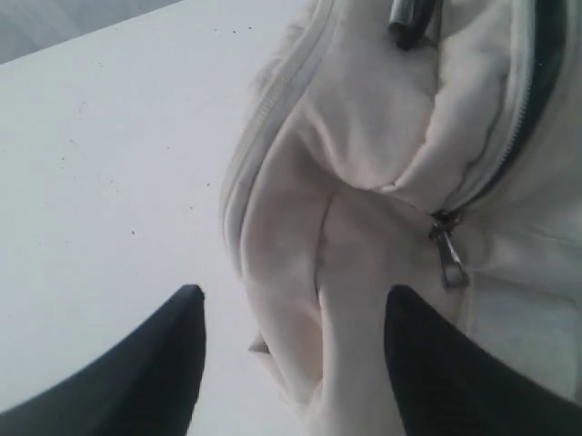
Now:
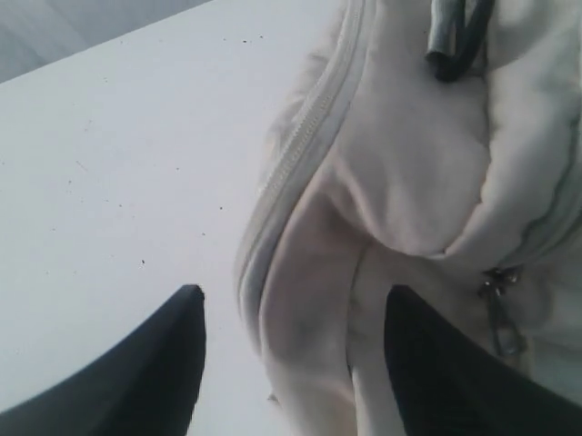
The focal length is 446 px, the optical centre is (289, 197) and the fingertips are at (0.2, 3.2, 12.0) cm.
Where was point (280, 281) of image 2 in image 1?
[259, 210]
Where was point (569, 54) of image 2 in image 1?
[503, 25]
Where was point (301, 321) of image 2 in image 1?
[277, 248]
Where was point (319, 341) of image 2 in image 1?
[292, 267]
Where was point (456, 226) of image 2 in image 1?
[404, 161]
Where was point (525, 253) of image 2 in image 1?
[465, 192]
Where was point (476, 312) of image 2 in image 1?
[427, 251]
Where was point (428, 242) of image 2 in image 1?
[381, 176]
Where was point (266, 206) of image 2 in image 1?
[247, 142]
